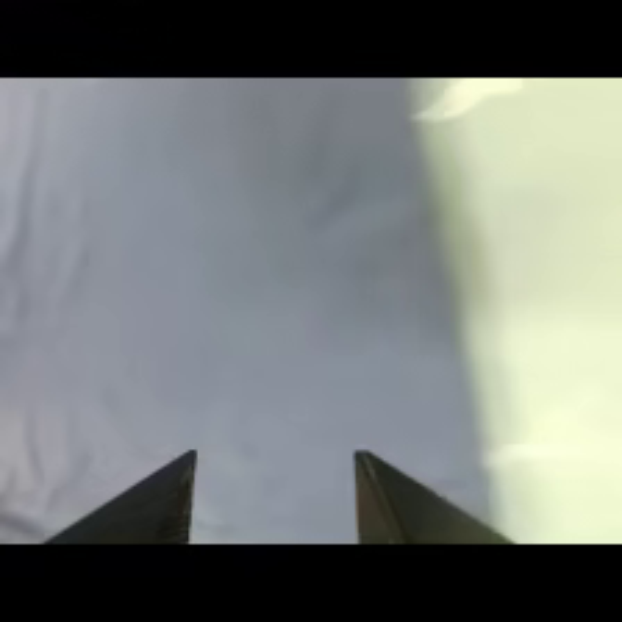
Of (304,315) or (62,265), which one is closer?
(304,315)

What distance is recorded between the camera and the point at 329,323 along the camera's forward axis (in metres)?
0.252

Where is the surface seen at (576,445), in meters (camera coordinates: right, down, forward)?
(0.098, 0.032, 0.205)

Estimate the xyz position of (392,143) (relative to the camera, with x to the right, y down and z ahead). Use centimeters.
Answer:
(4.2, -6.9, 21.7)

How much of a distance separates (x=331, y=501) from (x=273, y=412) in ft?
0.152

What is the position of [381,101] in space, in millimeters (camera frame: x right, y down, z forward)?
(38, -83, 216)

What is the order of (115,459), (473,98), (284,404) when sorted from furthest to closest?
(115,459) → (284,404) → (473,98)

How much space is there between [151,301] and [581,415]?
0.203m

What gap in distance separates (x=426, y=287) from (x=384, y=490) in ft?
0.286

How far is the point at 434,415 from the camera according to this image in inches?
9.26

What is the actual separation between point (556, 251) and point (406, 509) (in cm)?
9.7

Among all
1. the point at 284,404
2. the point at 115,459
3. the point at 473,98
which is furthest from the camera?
the point at 115,459

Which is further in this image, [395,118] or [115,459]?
[115,459]

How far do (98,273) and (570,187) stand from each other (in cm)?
24.1

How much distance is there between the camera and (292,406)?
277 mm

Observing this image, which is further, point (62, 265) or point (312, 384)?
point (62, 265)

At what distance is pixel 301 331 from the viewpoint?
0.859ft

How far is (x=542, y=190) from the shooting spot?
191 mm

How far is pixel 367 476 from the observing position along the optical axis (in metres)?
0.177

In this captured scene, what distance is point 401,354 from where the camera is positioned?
0.773ft

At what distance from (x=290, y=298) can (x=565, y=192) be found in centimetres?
11.1

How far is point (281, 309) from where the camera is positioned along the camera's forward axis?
0.872ft

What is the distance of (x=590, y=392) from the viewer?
198 millimetres
